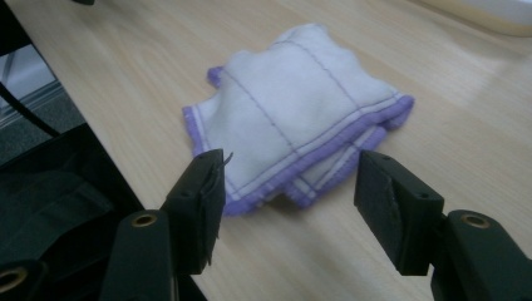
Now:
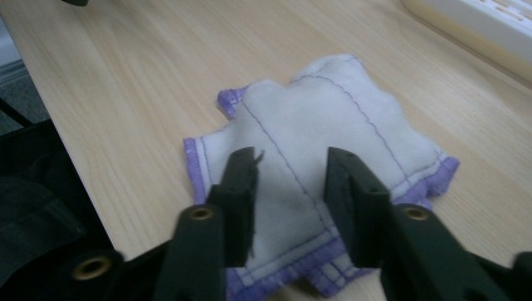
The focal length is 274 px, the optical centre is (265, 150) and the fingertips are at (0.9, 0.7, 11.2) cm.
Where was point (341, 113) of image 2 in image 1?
[300, 64]
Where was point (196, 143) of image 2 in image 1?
[192, 109]
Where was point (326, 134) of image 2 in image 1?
[289, 81]
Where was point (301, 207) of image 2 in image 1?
[271, 135]
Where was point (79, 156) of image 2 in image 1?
[102, 131]
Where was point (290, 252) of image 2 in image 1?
[266, 171]
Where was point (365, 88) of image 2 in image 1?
[323, 45]
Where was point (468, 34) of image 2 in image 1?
out of view
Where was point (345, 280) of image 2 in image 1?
[316, 193]
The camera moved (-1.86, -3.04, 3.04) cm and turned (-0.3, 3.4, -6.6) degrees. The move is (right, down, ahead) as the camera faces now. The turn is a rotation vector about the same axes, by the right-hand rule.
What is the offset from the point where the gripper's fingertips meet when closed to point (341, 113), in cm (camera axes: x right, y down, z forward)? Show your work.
Same point in image 1: (300, 64)
Lens distortion: small
Corrected for the turn = (300, 64) rotated by (0.3, -3.4, 6.6) degrees = (293, 67)
Parallax in x = 293 - 341 = -48 px
Pixels from centre = 293 - 265 = 28 px
Depth = (focal length · move right - pixels from centre · move ahead) / parallax = (274 · (-1.86) - 28 · 3.04) / (-48) = (-509.64 - 85.12) / (-48) = -594.76 / (-48) = 12.4 cm
Right of the camera = (x - centre x) · depth / focal length = (341 - 265) · 12.4 / 274 = 3.4 cm
Down from the camera = (y - centre y) · depth / focal length = (113 - 150) · 12.4 / 274 = -1.7 cm
Offset = (right, down, depth) - fingertips = (3.4, -1.7, 12.4) - (0.9, 0.7, 11.2) = (2.5, -2.4, 1.2) cm
Between the fingers? no
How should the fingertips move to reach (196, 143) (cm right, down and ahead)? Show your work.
Same point in image 1: (192, 109)
Lens distortion: small
Corrected for the turn = (192, 109) rotated by (0.3, -3.4, 6.6) degrees = (180, 98)
Parallax in y = 98 - 143 = -45 px
Pixels from centre = 98 - 150 = -52 px
Depth = (focal length · move down - pixels from centre · move ahead) / parallax = (274 · (-3.04) - (-52) · 3.04) / (-45) = (-832.96 - (-158.08)) / (-45) = -674.88 / (-45) = 15.0 cm
Right of the camera = (x - centre x) · depth / focal length = (196 - 265) · 15.0 / 274 = -3.8 cm
Down from the camera = (y - centre y) · depth / focal length = (143 - 150) · 15.0 / 274 = -0.4 cm
Offset = (right, down, depth) - fingertips = (-3.8, -0.4, 15.0) - (0.9, 0.7, 11.2) = (-4.7, -1.1, 3.8) cm
Between the fingers? no
